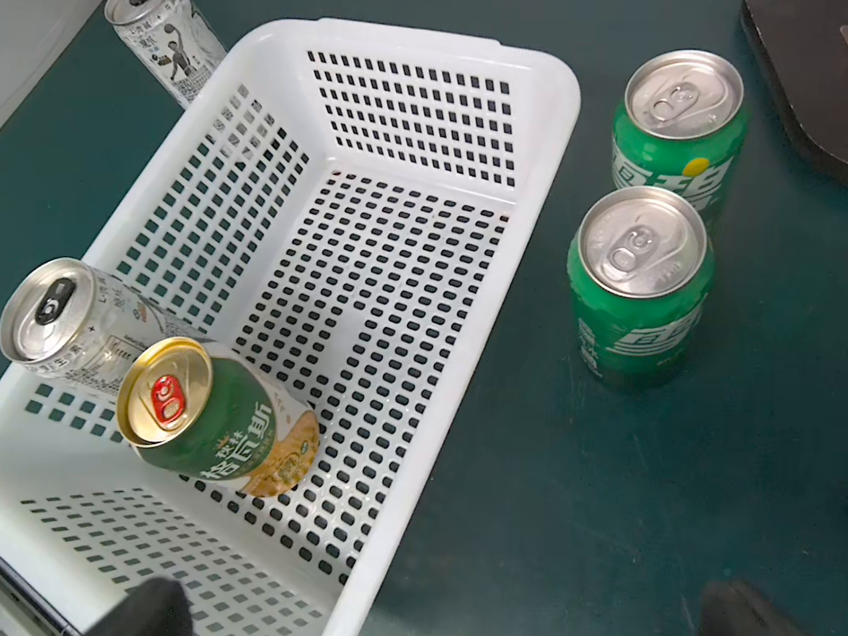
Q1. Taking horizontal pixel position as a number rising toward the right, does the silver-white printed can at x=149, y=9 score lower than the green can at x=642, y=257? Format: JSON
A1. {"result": "yes"}

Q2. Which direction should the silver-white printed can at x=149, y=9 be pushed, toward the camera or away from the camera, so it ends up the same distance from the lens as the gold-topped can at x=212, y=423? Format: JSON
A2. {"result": "toward the camera"}

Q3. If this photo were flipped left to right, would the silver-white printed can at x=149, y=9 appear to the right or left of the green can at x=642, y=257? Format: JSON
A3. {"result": "right"}

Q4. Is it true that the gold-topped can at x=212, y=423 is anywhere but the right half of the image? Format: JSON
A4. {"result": "yes"}

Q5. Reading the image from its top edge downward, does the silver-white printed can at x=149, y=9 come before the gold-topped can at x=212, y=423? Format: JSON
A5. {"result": "yes"}

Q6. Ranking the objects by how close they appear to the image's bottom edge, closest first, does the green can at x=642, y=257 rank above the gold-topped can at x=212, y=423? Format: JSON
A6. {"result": "no"}

